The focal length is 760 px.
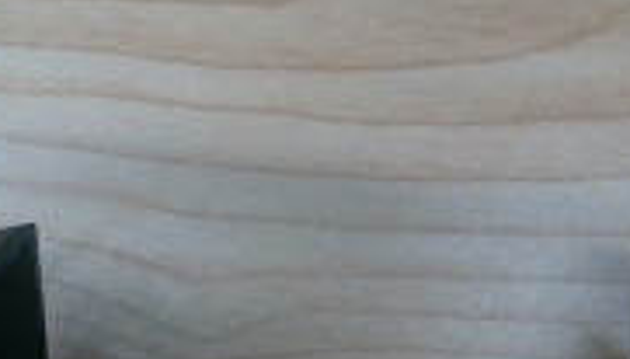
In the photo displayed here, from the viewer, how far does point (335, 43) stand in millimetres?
131

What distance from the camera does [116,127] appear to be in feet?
0.393

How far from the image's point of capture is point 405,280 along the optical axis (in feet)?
0.355

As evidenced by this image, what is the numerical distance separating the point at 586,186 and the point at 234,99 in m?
0.056

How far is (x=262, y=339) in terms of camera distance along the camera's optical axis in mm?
102

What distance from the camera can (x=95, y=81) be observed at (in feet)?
0.408

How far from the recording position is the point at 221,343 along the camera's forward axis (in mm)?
102

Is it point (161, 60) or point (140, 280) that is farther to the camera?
point (161, 60)

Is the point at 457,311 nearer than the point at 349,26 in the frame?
Yes

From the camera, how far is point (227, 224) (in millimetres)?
112

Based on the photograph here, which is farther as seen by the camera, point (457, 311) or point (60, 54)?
point (60, 54)

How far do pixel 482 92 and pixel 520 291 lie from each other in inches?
1.39

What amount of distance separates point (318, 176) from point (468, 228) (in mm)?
24

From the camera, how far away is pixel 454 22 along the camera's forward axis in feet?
0.441

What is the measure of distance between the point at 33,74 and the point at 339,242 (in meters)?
0.059

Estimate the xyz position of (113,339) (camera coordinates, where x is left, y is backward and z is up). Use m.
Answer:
(0.028, -0.101, -0.022)

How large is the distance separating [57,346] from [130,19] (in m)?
0.060

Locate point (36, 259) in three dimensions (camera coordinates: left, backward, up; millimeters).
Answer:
(32, -84, -9)

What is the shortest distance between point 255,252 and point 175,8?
5.0 centimetres

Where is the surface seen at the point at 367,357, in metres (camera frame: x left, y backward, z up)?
(-0.007, -0.102, -0.024)

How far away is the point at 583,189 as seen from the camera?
4.63 inches
